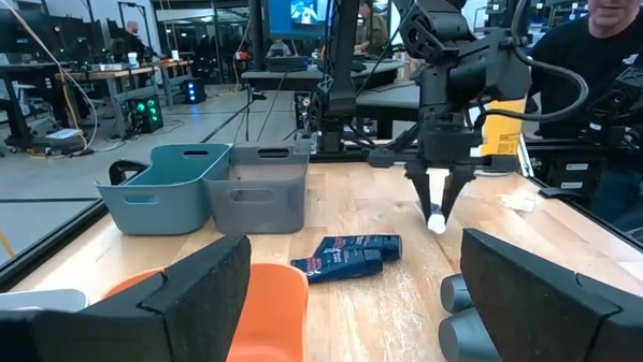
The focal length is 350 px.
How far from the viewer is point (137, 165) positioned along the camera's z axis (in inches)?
26.63

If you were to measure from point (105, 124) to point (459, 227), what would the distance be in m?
5.204

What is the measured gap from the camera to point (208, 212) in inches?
20.14

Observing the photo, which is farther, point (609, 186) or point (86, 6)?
point (86, 6)

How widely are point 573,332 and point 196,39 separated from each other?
212.11 inches

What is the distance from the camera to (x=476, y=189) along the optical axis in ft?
1.980

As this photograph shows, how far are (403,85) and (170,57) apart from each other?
4.310 meters

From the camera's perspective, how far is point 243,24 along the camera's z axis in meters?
4.736

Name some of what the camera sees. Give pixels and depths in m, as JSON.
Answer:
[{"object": "white cap", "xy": [437, 219], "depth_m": 0.451}]

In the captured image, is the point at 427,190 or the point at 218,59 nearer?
the point at 427,190

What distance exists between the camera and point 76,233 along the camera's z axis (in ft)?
1.606

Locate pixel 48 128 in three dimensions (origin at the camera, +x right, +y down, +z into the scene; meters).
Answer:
(-3.411, -0.661, 4.307)

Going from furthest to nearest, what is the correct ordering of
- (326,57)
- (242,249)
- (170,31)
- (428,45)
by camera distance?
(170,31) → (326,57) → (428,45) → (242,249)

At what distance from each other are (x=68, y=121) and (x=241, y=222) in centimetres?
497.7

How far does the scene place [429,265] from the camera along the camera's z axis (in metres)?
0.402

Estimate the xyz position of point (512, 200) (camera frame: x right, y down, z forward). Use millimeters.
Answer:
(307, 31, 557)

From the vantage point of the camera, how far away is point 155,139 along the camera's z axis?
4.250 metres

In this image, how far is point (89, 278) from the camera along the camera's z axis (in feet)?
1.307
